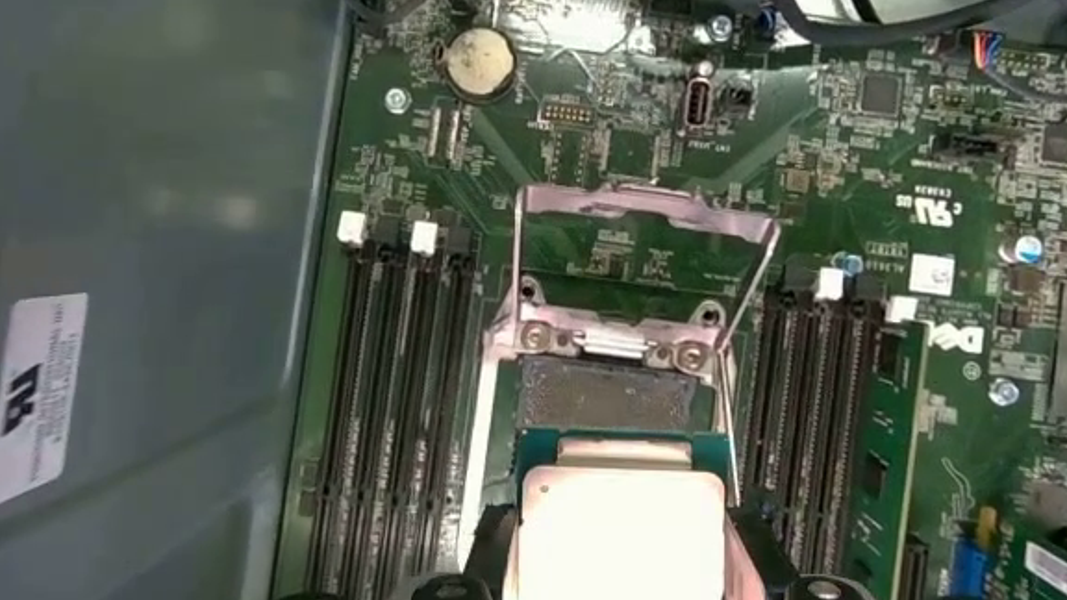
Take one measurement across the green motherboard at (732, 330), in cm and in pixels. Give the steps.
Physical size ≈ 22.5 cm
Endpoints: (318, 277), (1051, 371)
Apparent size = sqrt((1051 - 318)^2 + (371 - 277)^2) = 739 px
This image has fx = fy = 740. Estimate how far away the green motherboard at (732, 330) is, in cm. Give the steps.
Distance = focal length * physical size / apparent size = 740 * 22.5 / 739 = 22.5 cm
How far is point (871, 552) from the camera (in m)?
0.20
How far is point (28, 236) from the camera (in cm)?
10.3
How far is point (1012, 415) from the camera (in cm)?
22.3
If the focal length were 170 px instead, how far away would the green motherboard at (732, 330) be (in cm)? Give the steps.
Distance = focal length * physical size / apparent size = 170 * 22.5 / 739 = 5.2 cm
